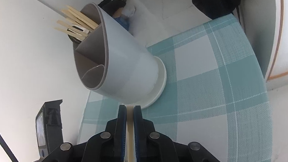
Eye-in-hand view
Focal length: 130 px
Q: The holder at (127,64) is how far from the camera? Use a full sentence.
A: The distance from the camera to the holder at (127,64) is 17.1 cm.
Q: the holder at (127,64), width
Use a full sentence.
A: The true width of the holder at (127,64) is 10.5 cm.
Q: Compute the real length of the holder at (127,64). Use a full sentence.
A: Lengthwise, the holder at (127,64) comes in at around 15.4 cm.
